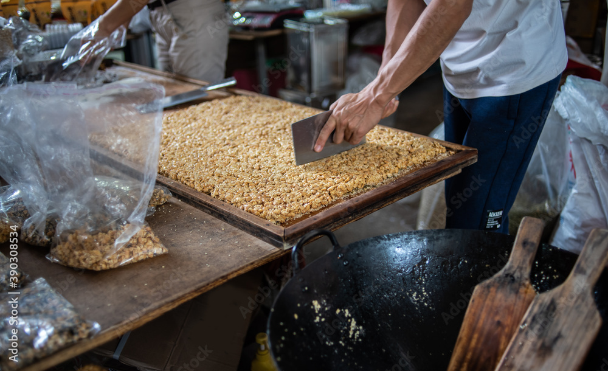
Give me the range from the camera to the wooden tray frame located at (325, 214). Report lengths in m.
About 1.231 m.
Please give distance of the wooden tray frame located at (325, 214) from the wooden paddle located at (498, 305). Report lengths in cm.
About 38.7 cm.
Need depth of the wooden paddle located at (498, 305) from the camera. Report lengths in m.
About 1.084 m.
